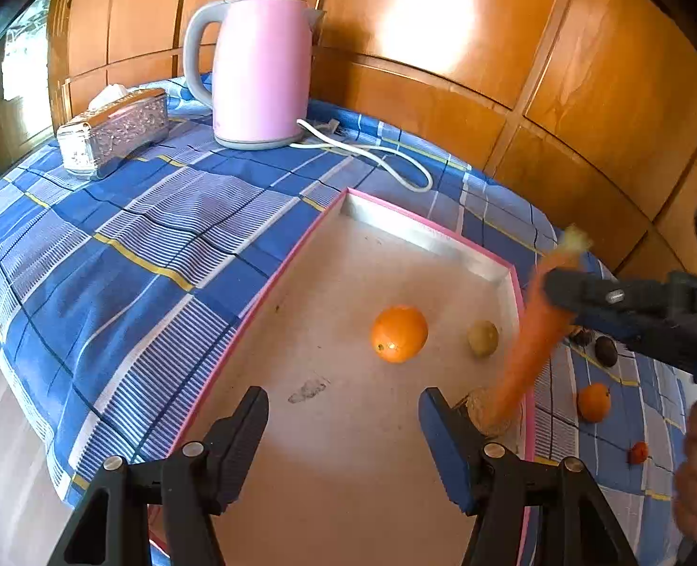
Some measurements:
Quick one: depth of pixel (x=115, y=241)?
Approximately 0.210 m
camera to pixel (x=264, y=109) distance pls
Approximately 0.337 m
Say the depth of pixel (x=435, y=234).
Approximately 0.276 m
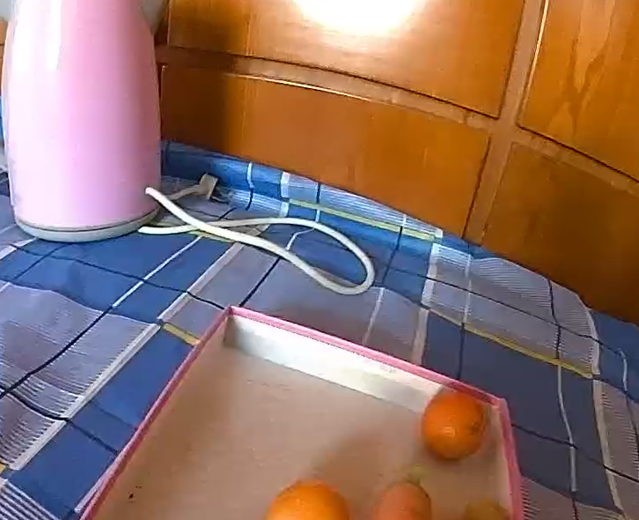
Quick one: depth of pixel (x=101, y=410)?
Approximately 0.268 m
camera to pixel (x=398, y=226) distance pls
Approximately 0.593 m
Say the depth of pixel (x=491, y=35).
Approximately 0.513 m
